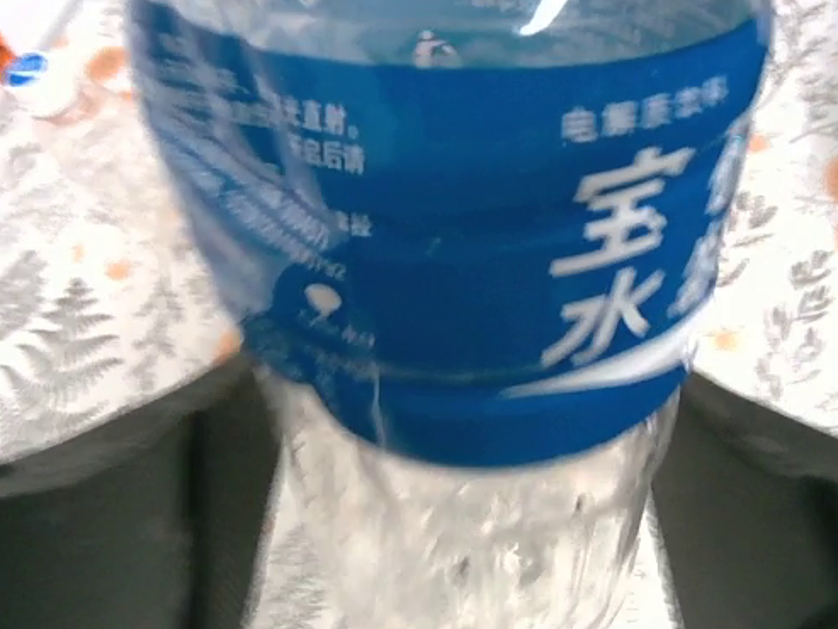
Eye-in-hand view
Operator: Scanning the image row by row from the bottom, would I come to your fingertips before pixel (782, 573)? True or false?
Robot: false
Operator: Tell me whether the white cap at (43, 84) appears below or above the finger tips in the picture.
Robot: above
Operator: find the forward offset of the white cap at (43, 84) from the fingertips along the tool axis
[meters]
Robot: around 0.223 m
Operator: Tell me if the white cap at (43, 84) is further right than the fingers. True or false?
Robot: false
